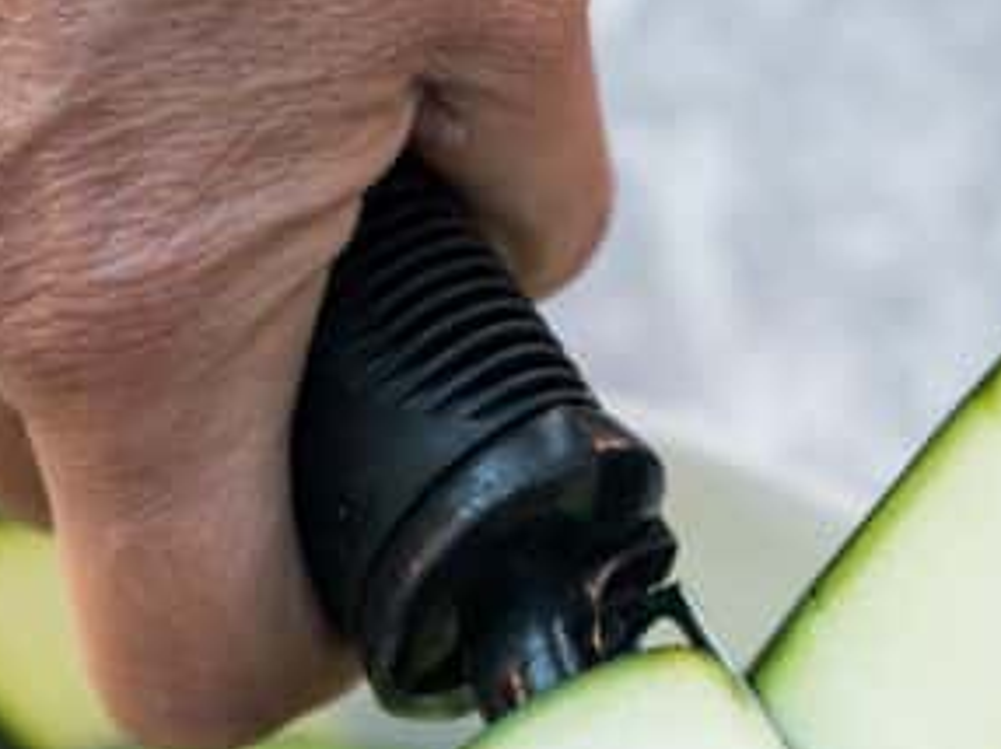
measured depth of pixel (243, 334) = 21.8 inches
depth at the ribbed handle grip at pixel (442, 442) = 21.3 inches
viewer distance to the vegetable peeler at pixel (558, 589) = 21.3 inches
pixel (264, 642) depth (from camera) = 23.0 inches
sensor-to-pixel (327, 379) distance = 21.9 inches
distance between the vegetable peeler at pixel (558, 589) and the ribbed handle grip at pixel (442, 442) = 0.7 inches
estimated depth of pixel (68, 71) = 21.3 inches
